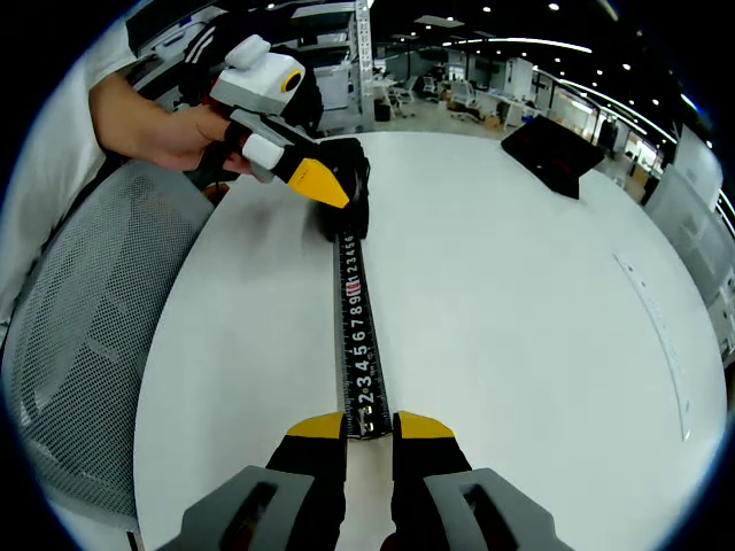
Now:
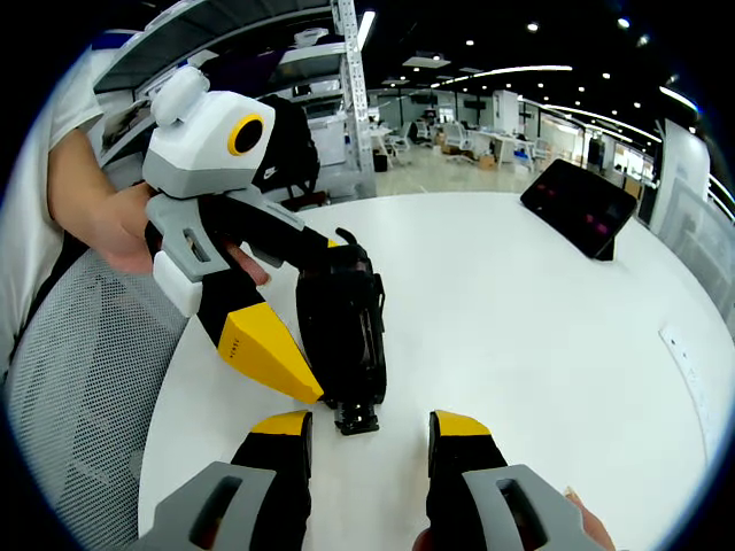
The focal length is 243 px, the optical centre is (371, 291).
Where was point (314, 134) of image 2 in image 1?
[319, 81]
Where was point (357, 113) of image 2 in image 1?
[362, 63]
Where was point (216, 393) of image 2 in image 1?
[238, 252]
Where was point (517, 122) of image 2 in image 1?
[529, 90]
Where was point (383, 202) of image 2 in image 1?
[380, 137]
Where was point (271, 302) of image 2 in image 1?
[284, 197]
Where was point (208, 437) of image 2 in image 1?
[228, 280]
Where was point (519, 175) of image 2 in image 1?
hidden
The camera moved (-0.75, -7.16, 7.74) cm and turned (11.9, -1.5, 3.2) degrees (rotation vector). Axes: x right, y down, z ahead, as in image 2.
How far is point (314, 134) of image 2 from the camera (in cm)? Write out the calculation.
Same point in image 1: (319, 81)
Lens distortion: too large to triangulate
Depth ≈ 93.0 cm
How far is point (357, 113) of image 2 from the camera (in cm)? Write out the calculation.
Same point in image 1: (362, 63)
Lens distortion: too large to triangulate
Depth ≈ 70.7 cm
